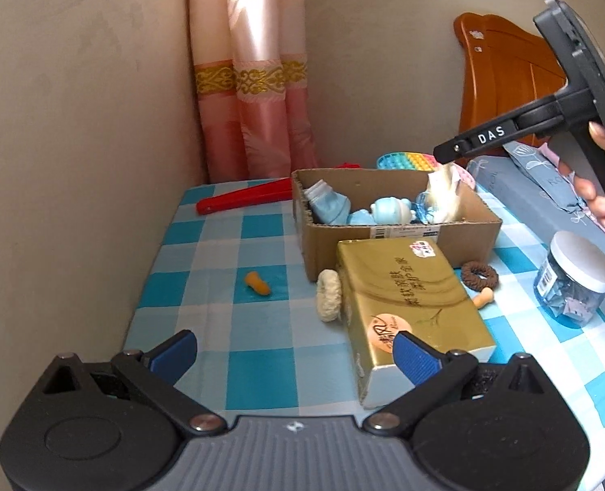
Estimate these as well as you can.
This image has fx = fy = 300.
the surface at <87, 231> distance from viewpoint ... 209 mm
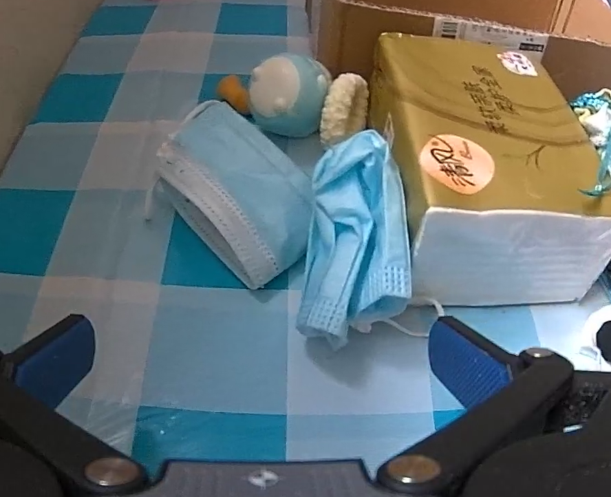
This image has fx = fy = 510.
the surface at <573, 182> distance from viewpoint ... 188 mm
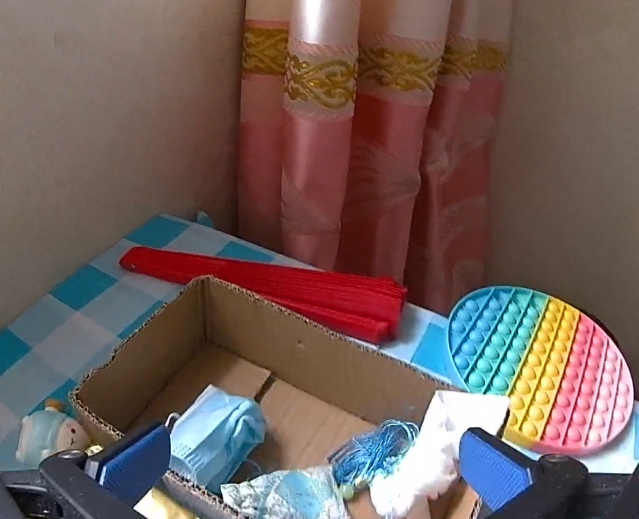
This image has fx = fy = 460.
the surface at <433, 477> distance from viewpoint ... 224 mm
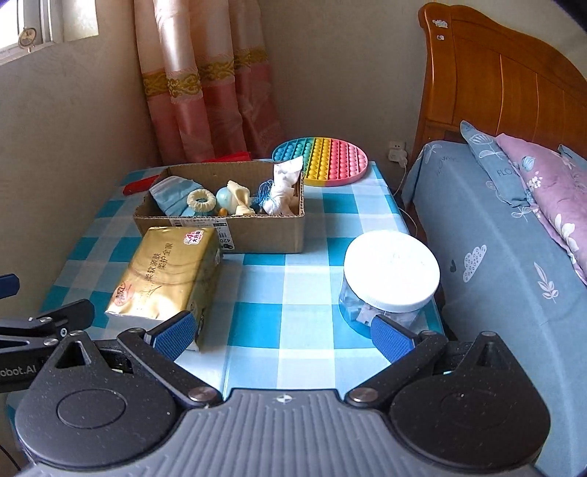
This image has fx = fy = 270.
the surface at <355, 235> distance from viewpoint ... 387 mm
